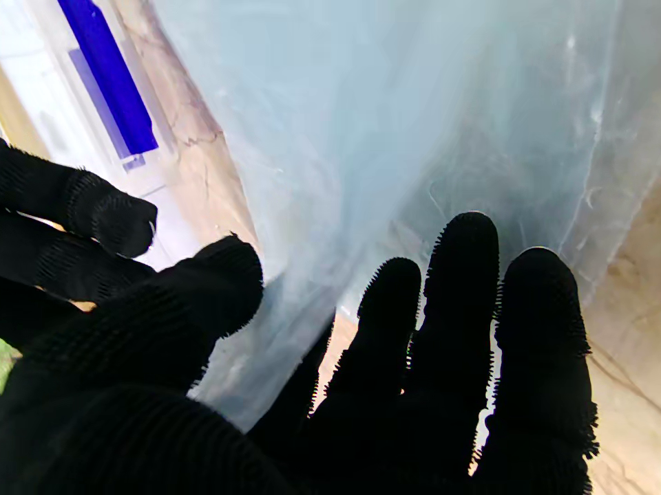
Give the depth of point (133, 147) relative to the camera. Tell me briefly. 36.1 centimetres, roughly.
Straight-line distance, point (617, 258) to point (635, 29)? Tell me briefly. approx 4.9 centimetres
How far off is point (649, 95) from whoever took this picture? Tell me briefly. 7.5 centimetres, roughly.
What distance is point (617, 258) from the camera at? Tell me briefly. I'd estimate 9.1 centimetres.
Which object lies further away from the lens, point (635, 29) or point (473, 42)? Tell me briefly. The farther one is point (473, 42).
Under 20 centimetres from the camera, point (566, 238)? yep
